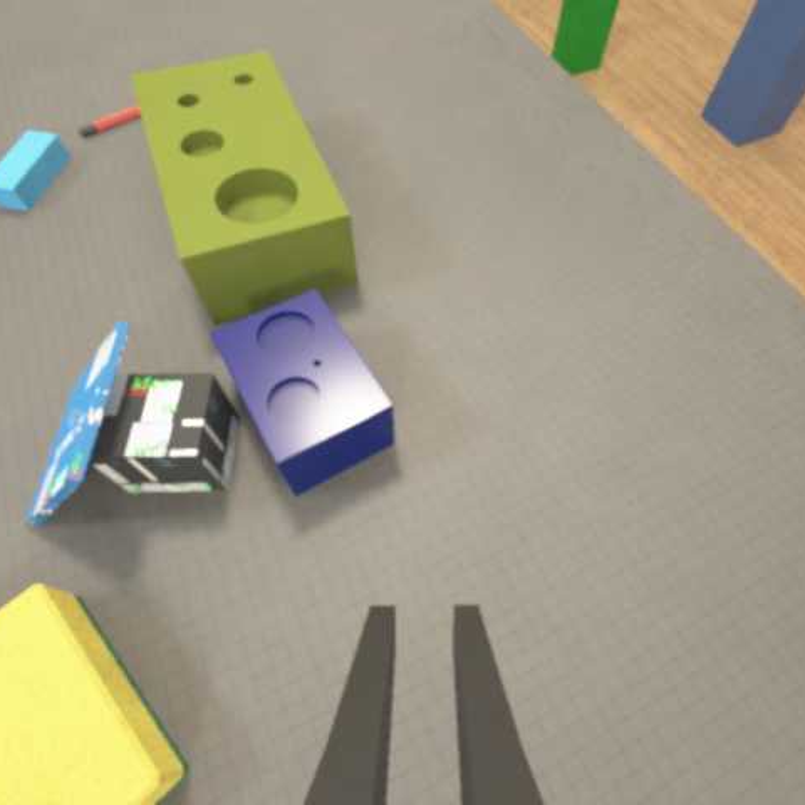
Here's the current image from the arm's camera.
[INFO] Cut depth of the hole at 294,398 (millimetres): 4
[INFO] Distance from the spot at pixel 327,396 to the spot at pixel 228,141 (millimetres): 200
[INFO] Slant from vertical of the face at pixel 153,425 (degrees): 90
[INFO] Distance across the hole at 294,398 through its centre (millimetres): 27
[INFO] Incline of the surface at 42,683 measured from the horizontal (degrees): 0
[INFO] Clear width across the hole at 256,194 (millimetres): 50
